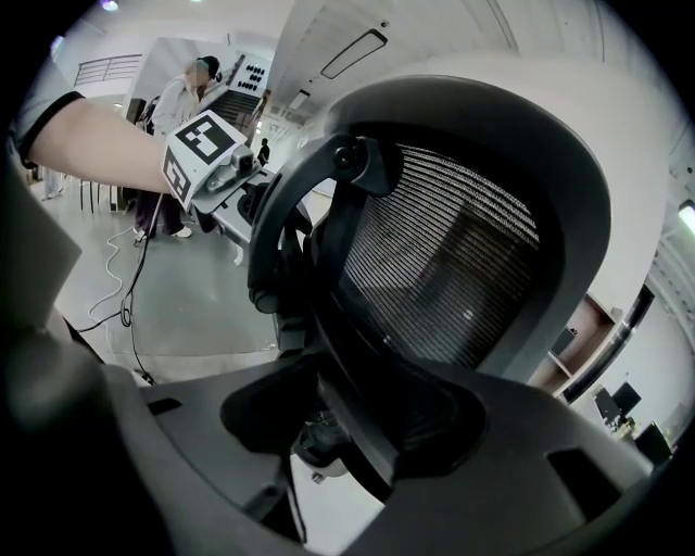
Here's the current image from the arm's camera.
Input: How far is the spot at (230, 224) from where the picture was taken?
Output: Roughly 159mm.
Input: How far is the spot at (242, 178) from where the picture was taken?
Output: Roughly 160mm.
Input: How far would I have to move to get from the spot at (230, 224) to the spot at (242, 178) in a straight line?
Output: Roughly 59mm.
